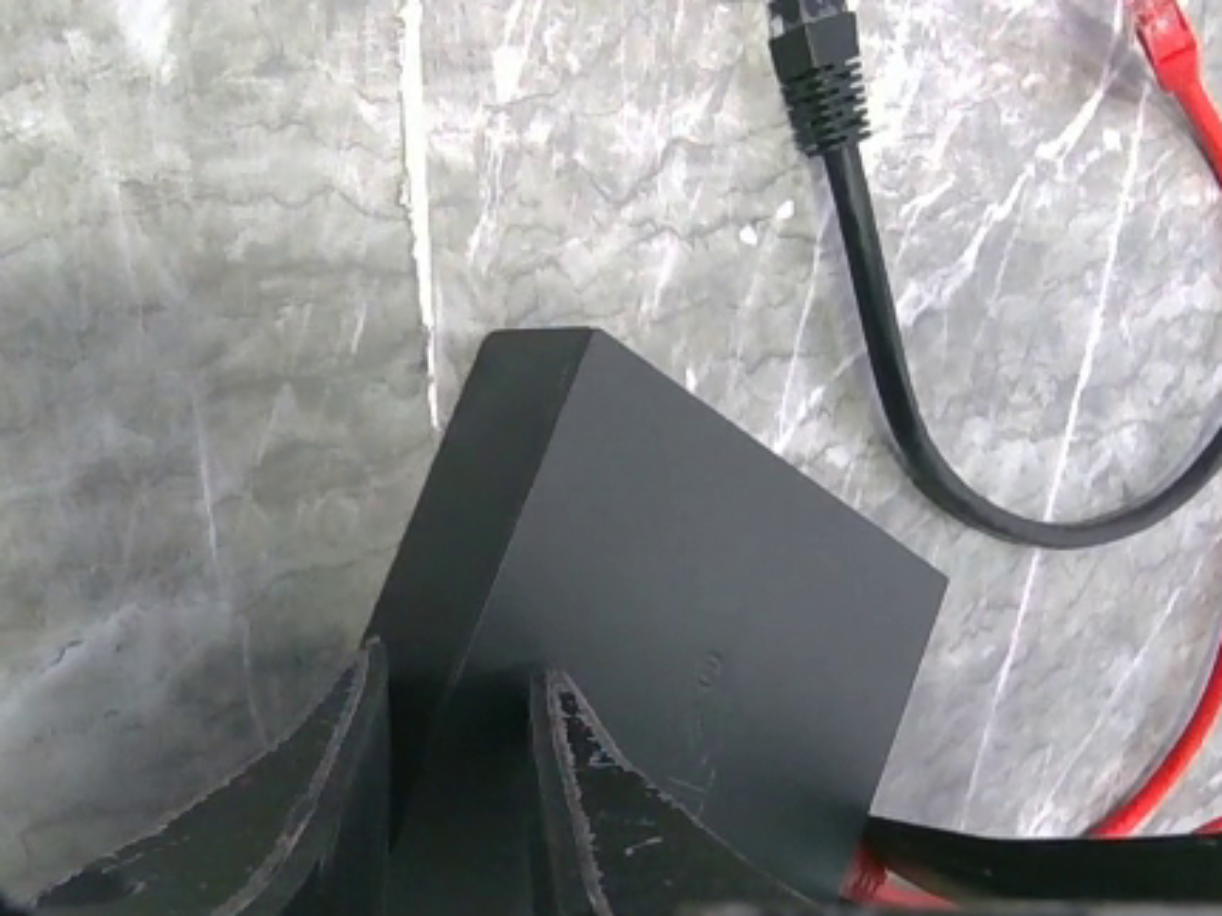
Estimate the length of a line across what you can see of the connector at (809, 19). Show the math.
True size ≈ 1.5 cm
Endpoints: (770, 25), (852, 13)
Apparent size = √((852 − 770)² + (25 − 13)²) = 83 px
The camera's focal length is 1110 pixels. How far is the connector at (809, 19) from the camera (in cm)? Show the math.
Depth = focal length × true size ÷ apparent size = 1110 × 1.5 ÷ 83 = 20.1 cm
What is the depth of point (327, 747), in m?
0.109
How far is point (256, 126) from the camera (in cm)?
14.3
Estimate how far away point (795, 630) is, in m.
0.184
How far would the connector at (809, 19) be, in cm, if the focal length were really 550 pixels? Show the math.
Depth = focal length × true size ÷ apparent size = 550 × 1.5 ÷ 83 = 9.9 cm
